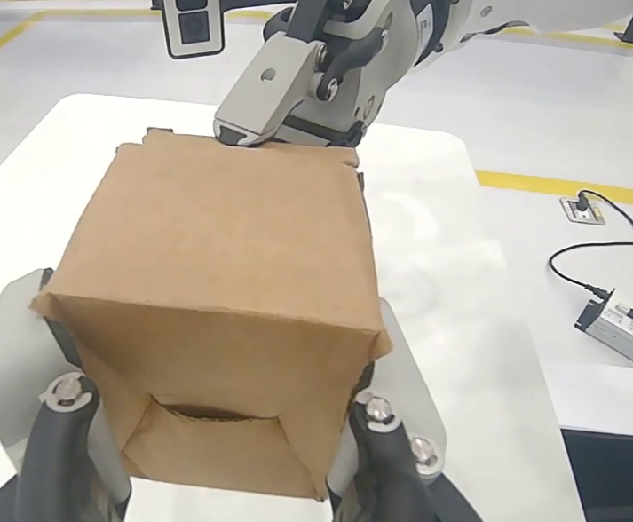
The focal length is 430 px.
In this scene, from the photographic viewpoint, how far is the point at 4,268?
36.2cm

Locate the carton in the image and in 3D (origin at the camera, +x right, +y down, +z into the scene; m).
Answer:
(223, 257), at (-0.023, -0.001, 0.104)

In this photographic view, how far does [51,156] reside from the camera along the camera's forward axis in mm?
500

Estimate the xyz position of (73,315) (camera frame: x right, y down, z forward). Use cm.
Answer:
(-5.7, 1.2, 9.1)

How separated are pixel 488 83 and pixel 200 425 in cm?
254.1

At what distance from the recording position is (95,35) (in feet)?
7.983

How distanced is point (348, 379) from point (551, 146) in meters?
2.123

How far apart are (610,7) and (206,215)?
305 millimetres

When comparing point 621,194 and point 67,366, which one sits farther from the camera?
point 621,194

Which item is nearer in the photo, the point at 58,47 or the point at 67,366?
the point at 67,366

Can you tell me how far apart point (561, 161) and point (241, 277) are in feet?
6.745

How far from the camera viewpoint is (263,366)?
102 millimetres

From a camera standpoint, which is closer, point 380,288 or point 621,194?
point 380,288

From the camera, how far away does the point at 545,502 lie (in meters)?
0.306

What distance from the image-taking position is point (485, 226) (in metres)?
0.515

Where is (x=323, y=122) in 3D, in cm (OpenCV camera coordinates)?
(0.3, -6.4, 20.8)

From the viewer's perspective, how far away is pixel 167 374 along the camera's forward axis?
4.09 inches

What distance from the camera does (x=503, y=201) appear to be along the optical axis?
5.374 ft
